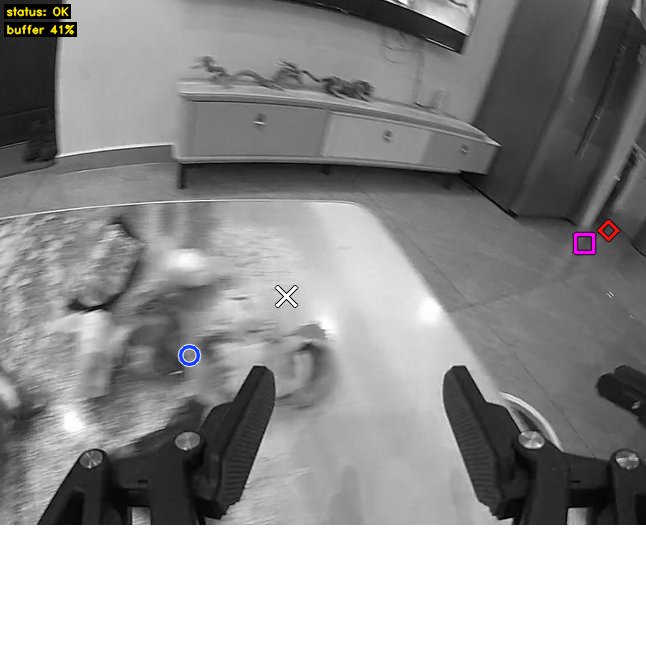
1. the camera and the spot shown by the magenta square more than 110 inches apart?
No
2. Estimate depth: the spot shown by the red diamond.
~102.6 inches
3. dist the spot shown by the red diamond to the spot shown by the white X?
~144.3 inches
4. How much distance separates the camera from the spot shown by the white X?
~13.0 inches
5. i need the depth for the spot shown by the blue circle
~10.0 inches
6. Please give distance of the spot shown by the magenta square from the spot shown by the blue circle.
~106.2 inches
